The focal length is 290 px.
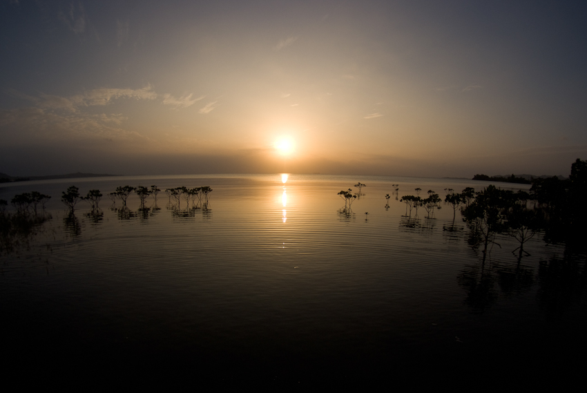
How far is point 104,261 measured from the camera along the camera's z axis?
24.3 m

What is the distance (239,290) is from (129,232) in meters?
23.7

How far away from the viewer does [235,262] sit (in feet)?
80.2

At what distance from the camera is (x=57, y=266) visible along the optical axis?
74.7ft

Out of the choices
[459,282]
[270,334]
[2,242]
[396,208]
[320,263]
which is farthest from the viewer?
[396,208]

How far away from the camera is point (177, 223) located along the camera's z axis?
4225 cm

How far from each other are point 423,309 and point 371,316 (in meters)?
3.47

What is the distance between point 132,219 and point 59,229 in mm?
9375

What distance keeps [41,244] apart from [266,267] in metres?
24.1

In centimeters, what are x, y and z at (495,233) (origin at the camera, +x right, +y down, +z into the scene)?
(2660, 491, 3766)

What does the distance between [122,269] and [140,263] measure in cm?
153

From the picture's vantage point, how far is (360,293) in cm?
1861

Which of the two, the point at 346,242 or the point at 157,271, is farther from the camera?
the point at 346,242

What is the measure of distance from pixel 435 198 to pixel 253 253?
41528mm

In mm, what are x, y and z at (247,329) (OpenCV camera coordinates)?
(-2263, 6569, 14094)

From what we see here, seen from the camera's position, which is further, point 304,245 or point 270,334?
point 304,245

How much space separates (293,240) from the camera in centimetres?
3244

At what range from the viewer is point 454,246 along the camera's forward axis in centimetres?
3114

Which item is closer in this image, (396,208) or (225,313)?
(225,313)

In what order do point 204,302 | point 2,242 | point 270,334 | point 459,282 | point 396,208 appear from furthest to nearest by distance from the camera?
1. point 396,208
2. point 2,242
3. point 459,282
4. point 204,302
5. point 270,334

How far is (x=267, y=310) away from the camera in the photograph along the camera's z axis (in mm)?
16109

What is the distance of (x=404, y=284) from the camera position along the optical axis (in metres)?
20.4

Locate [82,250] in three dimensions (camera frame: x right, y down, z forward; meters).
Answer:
(-20.24, 5.17, 27.44)
